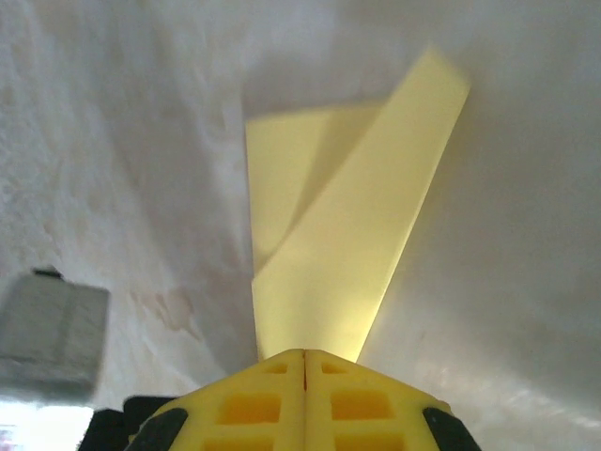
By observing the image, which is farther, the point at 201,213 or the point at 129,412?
the point at 201,213

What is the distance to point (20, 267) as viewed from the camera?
45.5 centimetres

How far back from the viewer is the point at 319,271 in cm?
12.9

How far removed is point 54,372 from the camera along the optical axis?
0.078 metres

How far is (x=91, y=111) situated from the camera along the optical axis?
9.30 inches

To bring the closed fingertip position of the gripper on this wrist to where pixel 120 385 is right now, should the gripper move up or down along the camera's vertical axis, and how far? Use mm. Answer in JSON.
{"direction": "down", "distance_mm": 86}

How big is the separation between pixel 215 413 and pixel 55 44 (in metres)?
0.300

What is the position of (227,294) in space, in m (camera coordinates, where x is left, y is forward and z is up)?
(0.033, 0.169, -0.030)

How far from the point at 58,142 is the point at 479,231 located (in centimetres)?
31.3

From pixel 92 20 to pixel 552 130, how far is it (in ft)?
0.804

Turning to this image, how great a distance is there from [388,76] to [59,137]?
28.1cm

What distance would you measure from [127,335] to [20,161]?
249 mm

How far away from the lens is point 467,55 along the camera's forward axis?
0.087 metres

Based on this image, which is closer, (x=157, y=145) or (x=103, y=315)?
(x=103, y=315)

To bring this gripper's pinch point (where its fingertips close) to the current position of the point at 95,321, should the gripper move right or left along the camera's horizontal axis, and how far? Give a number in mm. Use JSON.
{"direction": "left", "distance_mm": 52}

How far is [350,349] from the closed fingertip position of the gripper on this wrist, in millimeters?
36

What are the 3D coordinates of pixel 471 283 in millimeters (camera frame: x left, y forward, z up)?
(-44, 96, -14)

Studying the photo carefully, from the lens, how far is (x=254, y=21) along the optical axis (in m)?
0.131

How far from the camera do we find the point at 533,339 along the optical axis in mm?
88

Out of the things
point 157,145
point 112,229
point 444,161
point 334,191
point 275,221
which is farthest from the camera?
point 112,229

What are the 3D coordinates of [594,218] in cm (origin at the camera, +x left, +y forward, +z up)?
(-6.2, 7.7, 0.2)

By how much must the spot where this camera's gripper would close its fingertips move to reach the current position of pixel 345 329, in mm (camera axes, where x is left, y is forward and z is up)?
(-14, 32, 1)

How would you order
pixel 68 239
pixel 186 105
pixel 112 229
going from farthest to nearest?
pixel 68 239 → pixel 112 229 → pixel 186 105

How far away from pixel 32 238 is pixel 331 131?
40.9cm

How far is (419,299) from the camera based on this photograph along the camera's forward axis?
10.6 centimetres

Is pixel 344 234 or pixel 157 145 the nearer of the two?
pixel 344 234

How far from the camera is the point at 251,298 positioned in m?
0.158
